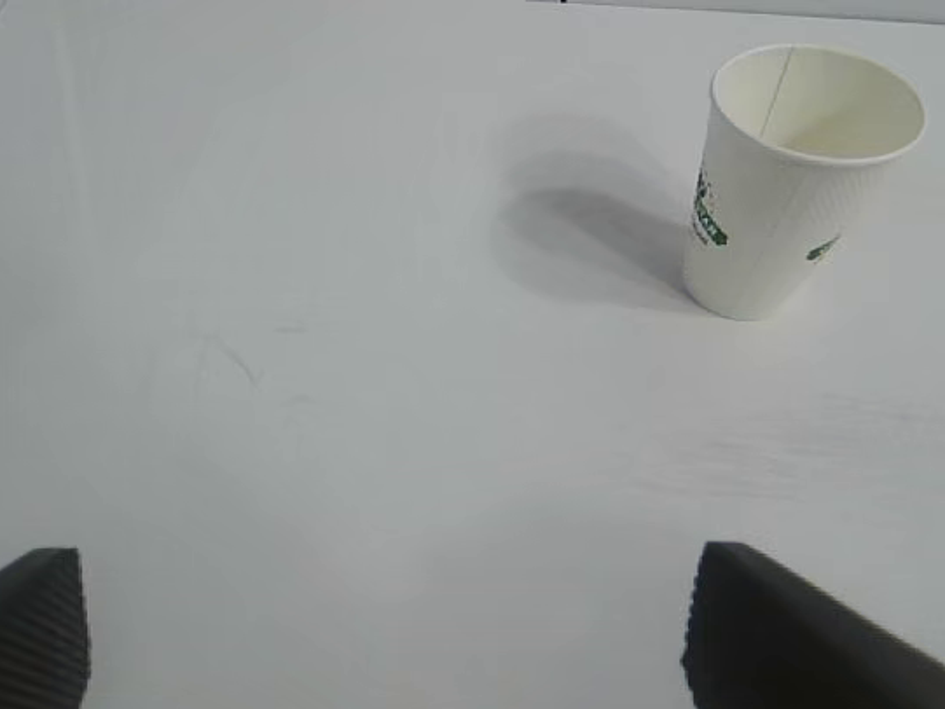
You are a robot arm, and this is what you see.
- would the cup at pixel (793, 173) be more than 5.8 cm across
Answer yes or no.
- Yes
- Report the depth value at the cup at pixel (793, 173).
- 39.5 cm
